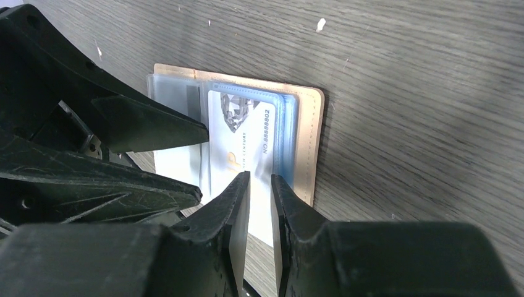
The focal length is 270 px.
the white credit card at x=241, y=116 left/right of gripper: left
